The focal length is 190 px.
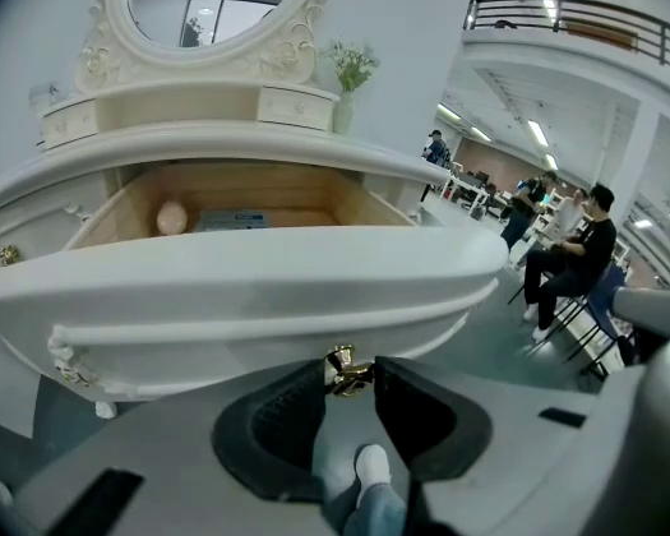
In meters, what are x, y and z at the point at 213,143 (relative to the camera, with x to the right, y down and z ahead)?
(-0.115, -0.114, 0.144)

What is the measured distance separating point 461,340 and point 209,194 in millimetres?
1351

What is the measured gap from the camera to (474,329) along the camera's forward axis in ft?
3.549

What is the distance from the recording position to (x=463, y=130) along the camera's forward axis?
13.406ft

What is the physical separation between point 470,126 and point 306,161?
663.3 cm

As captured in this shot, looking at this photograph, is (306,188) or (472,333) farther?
(472,333)

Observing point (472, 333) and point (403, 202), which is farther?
point (472, 333)

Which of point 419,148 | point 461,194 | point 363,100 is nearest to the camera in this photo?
point 363,100

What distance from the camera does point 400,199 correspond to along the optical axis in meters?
0.311

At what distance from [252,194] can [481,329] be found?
1513 millimetres

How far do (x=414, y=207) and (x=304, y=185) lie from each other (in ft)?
0.662

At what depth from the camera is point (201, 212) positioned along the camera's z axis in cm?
26.1

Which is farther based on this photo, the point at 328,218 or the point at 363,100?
the point at 363,100

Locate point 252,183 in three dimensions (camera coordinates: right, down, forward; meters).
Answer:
(-0.129, -0.130, 0.270)

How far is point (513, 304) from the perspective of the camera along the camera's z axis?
137.0cm

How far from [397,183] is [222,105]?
433 mm

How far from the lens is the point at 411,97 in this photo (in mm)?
538

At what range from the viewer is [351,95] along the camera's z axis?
421 millimetres

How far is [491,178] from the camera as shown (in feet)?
13.826

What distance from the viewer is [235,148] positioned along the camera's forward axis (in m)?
0.155

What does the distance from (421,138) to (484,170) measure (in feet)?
19.450

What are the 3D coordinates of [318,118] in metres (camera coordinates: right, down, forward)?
(-0.045, -0.360, 0.388)

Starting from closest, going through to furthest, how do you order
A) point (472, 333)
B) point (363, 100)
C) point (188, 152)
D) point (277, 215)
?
point (188, 152), point (277, 215), point (363, 100), point (472, 333)
